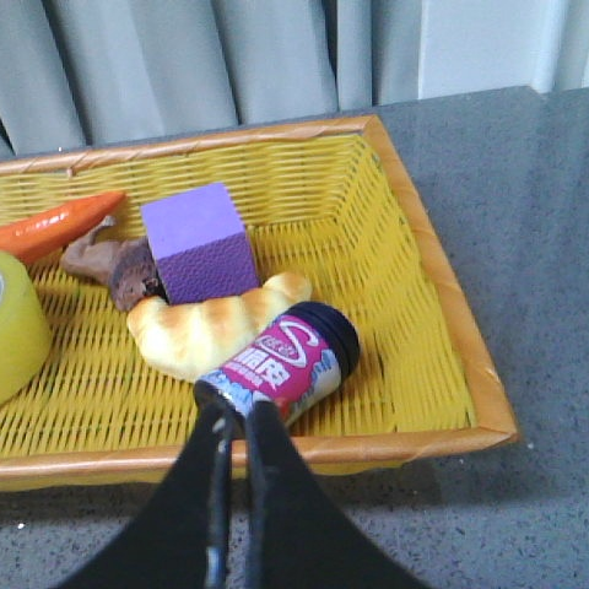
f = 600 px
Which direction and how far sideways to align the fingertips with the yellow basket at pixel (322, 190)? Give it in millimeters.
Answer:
right: 74 millimeters
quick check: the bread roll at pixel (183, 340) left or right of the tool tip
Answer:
left
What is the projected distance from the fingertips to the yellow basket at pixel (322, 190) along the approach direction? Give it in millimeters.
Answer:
350 millimeters
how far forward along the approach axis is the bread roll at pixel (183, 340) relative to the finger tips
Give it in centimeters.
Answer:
20.7 centimeters
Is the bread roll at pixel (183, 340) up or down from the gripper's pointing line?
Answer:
down
